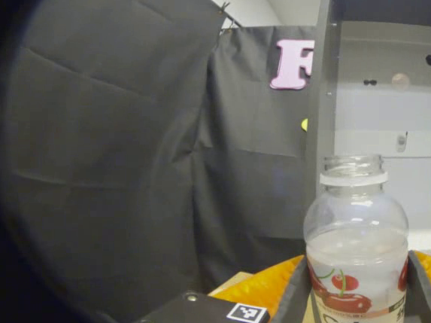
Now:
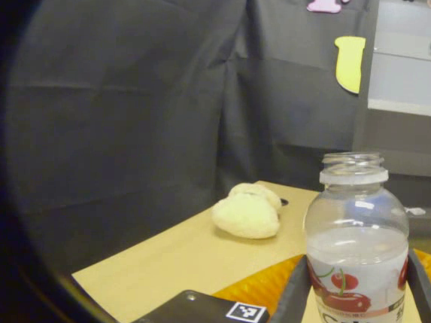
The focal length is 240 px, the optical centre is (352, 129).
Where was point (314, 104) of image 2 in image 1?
[285, 195]
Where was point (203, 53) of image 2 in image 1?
[167, 144]
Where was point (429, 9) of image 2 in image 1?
[395, 91]
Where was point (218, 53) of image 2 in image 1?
[182, 143]
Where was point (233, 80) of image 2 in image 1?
[201, 171]
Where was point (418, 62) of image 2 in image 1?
[386, 159]
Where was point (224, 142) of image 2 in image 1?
[201, 233]
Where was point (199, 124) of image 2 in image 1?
[173, 218]
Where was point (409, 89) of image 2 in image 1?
hidden
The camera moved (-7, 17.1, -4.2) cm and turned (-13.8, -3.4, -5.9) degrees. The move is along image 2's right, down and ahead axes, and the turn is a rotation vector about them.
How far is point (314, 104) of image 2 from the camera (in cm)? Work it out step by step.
Match in image 1: (285, 195)
Lens distortion: too large to triangulate
Estimated depth ~ 102.3 cm
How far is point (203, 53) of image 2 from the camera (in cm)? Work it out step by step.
Match in image 1: (167, 144)
Lens distortion: too large to triangulate
Estimated depth ~ 85.0 cm
